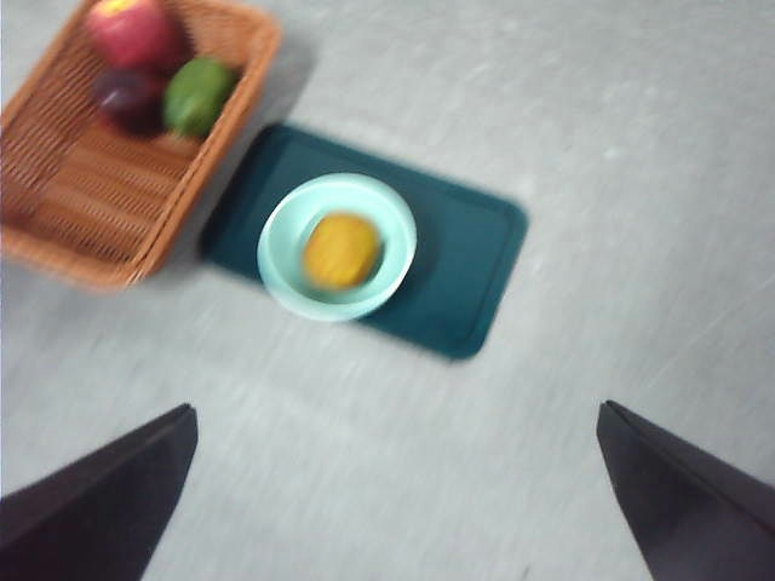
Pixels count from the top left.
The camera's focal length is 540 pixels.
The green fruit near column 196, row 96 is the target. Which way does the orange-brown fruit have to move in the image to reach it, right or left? left
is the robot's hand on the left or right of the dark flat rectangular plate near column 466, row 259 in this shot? left
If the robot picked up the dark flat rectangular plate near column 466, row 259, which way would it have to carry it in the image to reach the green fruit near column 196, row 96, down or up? up
